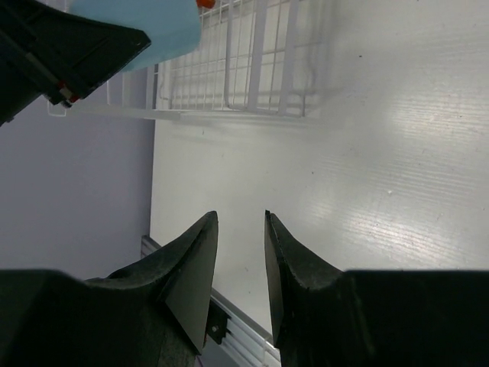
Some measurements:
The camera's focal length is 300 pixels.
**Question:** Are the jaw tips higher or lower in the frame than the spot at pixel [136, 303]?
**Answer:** higher

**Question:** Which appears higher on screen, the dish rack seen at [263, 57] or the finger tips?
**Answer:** the dish rack seen at [263, 57]

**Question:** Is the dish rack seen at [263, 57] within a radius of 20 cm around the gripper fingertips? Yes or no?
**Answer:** no

